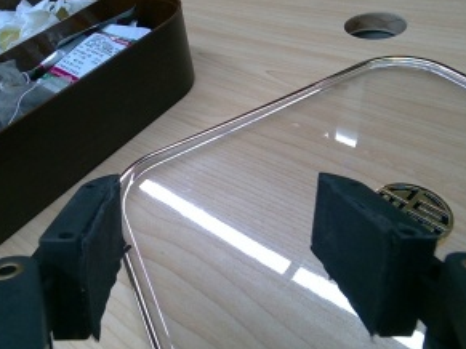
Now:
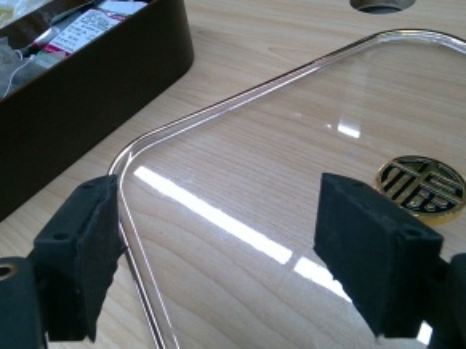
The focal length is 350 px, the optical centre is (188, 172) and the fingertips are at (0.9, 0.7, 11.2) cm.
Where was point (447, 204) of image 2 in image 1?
[433, 231]
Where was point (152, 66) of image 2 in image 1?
[155, 89]
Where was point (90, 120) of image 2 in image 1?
[94, 141]
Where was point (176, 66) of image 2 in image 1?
[178, 88]
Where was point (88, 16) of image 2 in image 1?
[93, 40]
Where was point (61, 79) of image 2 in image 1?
[69, 102]
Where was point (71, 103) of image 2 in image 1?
[77, 125]
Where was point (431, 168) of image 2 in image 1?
[419, 196]
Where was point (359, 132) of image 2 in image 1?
[353, 156]
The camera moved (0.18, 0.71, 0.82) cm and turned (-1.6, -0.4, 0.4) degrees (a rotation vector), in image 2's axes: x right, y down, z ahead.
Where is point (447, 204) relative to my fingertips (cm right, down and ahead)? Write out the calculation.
Match in image 1: (433, 231)
Lens distortion: small
Without the rotation = (433, 231) rotated by (1.6, 0.4, -0.4) degrees = (436, 220)
Disparity in y = 220 - 204 = 16 px
Pixels from centre = 220 - 172 = 48 px
Depth = (focal length * move down - pixels from centre * move ahead) / disparity = (350 * 0.71 - 48 * 0.82) / 16 = (248.5 - 39.36) / 16 = 209.14 / 16 = 13.1 cm
Right of the camera = (x - centre x) * depth / focal length = (447 - 188) * 13.1 / 350 = 9.7 cm
Down from the camera = (y - centre y) * depth / focal length = (204 - 172) * 13.1 / 350 = 1.2 cm
From the fingertips = (right, down, depth) - fingertips = (9.7, 1.2, 13.1) - (0.9, 0.7, 11.2) = (8.8, 0.5, 1.9) cm
Is that point where the fingertips would close? no
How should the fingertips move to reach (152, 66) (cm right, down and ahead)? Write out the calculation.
Match in image 1: (155, 89)
Lens distortion: small
Without the rotation = (155, 89) rotated by (1.6, 0.4, -0.4) degrees = (157, 79)
Disparity in y = 79 - 66 = 13 px
Pixels from centre = 79 - 172 = -93 px
Depth = (focal length * move down - pixels from centre * move ahead) / disparity = (350 * 0.71 - (-93) * 0.82) / 13 = (248.5 - (-76.26)) / 13 = 324.76 / 13 = 25.0 cm
Right of the camera = (x - centre x) * depth / focal length = (152 - 188) * 25.0 / 350 = -2.6 cm
Down from the camera = (y - centre y) * depth / focal length = (66 - 172) * 25.0 / 350 = -7.6 cm
From the fingertips = (right, down, depth) - fingertips = (-2.6, -7.6, 25.0) - (0.9, 0.7, 11.2) = (-3.5, -8.3, 13.8) cm
Is that point where the fingertips would close? no
